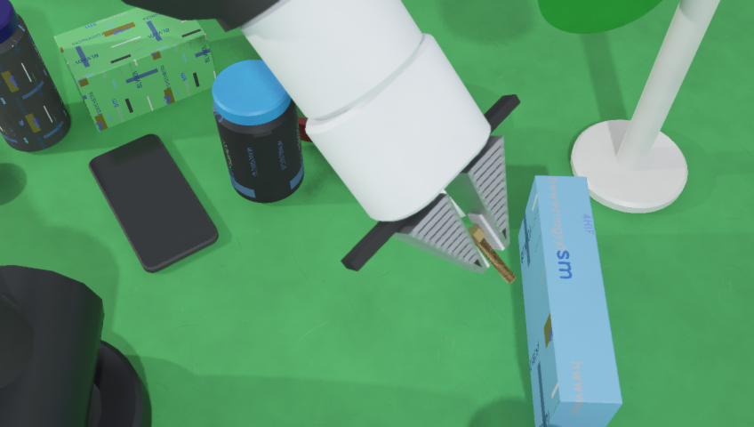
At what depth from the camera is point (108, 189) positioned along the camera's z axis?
2.268 feet

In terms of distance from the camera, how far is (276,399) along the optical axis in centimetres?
58.5

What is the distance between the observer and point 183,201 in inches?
26.92

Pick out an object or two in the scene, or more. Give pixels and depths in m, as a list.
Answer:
- bolt (490,253): 0.401 m
- jar (258,132): 0.608 m

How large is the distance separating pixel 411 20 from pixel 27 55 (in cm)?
44.5

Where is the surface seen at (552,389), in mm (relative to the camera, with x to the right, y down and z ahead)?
(120, 120, 516)

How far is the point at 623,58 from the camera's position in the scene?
2.636 feet

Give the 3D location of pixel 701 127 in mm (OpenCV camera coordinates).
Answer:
(322, -85, 747)

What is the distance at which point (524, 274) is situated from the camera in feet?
2.090

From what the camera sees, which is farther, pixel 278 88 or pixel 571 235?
pixel 278 88

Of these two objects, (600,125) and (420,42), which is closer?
(420,42)

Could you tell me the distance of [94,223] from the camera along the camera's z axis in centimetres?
68.0

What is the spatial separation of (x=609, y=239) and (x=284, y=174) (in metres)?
0.294

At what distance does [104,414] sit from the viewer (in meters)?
0.541

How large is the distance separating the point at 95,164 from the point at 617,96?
519 mm

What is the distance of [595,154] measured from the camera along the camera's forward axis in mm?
709

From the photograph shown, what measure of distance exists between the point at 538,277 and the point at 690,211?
20.4 centimetres

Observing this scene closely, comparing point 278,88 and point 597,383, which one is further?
point 278,88
